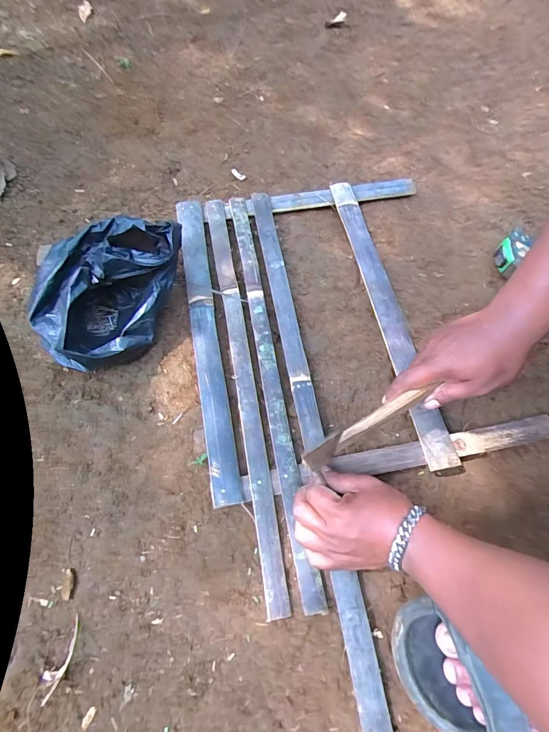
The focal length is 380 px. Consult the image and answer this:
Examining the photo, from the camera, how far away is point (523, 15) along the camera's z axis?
90.2 centimetres

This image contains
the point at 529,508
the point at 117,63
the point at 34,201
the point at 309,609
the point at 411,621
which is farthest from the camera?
the point at 117,63

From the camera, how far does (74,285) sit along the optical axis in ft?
1.498

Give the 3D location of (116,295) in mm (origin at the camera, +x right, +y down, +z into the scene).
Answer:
(-223, -100, 540)

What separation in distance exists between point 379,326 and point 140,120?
61.0 centimetres

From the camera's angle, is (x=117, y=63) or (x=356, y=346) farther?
(x=117, y=63)

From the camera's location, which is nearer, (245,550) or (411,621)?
(411,621)

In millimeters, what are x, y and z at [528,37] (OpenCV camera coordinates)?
(577, -748, 866)

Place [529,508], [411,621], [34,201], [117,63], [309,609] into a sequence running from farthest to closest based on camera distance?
[117,63]
[34,201]
[529,508]
[309,609]
[411,621]

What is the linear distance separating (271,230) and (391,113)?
410mm

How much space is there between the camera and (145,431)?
491 mm

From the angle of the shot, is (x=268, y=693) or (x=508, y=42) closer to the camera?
(x=268, y=693)

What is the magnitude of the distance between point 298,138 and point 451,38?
0.490 meters

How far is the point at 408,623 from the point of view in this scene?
359mm

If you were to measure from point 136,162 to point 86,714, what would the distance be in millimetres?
768

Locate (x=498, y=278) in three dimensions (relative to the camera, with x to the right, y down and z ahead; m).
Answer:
(0.346, -0.136, 0.589)

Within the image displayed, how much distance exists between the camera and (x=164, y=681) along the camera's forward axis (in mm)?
388

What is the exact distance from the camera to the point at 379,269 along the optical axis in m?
0.568

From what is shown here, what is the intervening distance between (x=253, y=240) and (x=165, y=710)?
584mm

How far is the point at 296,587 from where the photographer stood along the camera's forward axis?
0.417 meters

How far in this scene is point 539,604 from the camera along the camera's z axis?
23.0 cm

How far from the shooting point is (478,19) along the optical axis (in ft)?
3.037

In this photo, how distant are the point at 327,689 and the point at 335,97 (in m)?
0.974
